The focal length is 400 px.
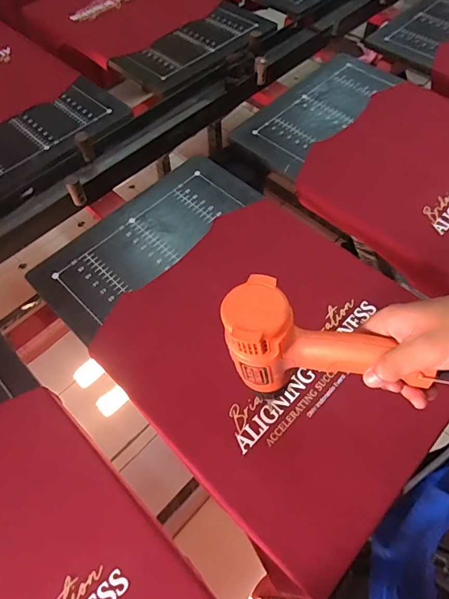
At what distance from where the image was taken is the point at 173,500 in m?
1.198

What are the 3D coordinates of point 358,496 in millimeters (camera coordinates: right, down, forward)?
(157, 231, 480)

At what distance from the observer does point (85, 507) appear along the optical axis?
1.533ft

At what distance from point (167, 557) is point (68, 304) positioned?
37.2 cm

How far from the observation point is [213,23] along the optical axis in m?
1.063

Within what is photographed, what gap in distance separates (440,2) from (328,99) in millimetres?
562

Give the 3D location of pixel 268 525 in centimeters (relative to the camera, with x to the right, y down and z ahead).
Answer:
(5.0, 26.1, 46.8)

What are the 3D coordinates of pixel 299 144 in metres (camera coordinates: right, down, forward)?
(0.152, -0.313, 0.802)

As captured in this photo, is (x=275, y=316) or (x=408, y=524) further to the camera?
(x=408, y=524)

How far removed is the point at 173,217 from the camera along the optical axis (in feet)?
2.300

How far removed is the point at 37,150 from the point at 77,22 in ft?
1.728

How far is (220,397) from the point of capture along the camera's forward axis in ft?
1.780

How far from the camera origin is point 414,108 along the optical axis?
843 mm

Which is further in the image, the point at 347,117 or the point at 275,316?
the point at 347,117

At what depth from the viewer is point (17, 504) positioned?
0.465m

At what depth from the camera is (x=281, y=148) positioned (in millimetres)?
793

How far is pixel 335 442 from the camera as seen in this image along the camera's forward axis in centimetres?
51.0

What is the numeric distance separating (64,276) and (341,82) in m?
0.740

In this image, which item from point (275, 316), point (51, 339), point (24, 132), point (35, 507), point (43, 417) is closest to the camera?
point (275, 316)

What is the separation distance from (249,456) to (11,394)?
33.4cm

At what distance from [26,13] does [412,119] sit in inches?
44.12

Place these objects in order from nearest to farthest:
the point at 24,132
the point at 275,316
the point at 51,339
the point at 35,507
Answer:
the point at 275,316, the point at 35,507, the point at 51,339, the point at 24,132
